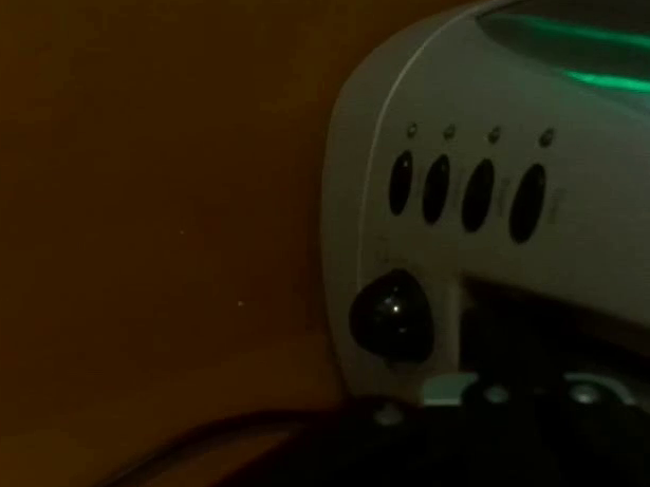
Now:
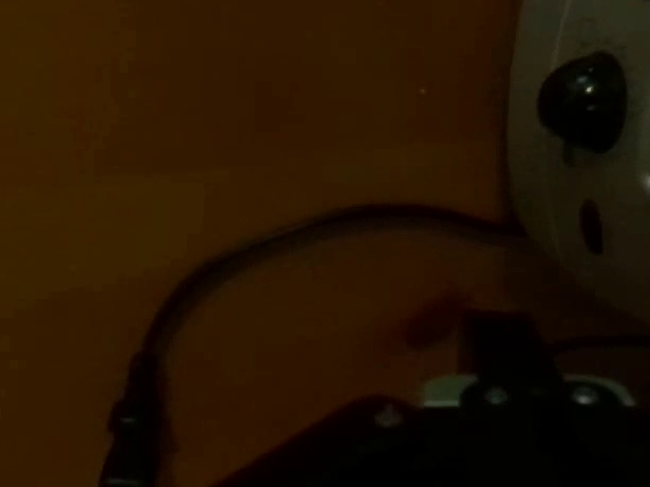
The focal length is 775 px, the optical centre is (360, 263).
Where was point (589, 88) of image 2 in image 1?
[396, 307]
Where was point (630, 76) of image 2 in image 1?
[430, 294]
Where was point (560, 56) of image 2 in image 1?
[364, 273]
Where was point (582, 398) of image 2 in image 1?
on the gripper
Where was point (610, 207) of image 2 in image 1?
hidden
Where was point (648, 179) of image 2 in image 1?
hidden
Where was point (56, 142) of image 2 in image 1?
out of view
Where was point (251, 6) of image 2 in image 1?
[45, 263]
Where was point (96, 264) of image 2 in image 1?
out of view
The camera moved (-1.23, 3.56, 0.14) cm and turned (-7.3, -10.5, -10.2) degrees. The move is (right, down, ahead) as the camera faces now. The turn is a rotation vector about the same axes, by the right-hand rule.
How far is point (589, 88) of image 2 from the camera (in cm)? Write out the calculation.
Same point in image 1: (396, 307)
Lens distortion: small
Without the rotation = (396, 307) rotated by (7.3, 10.5, 10.2) degrees = (541, 227)
Parallax in y = 227 - 88 = 139 px
Pixels from centre = 227 - 263 = -36 px
Depth = (focal length · move down - pixels from centre · move ahead) / parallax = (775 · 3.56 - (-36) · 0.14) / 139 = (2759 - (-5.04)) / 139 = 2764.04 / 139 = 19.9 cm
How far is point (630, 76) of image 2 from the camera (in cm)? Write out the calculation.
Same point in image 1: (430, 294)
Lens distortion: small
Without the rotation = (430, 294) rotated by (7.3, 10.5, 10.2) degrees = (579, 220)
Parallax in y = 220 - 76 = 144 px
Pixels from centre = 220 - 263 = -43 px
Depth = (focal length · move down - pixels from centre · move ahead) / parallax = (775 · 3.56 - (-43) · 0.14) / 144 = (2759 - (-6.02)) / 144 = 2765.02 / 144 = 19.2 cm
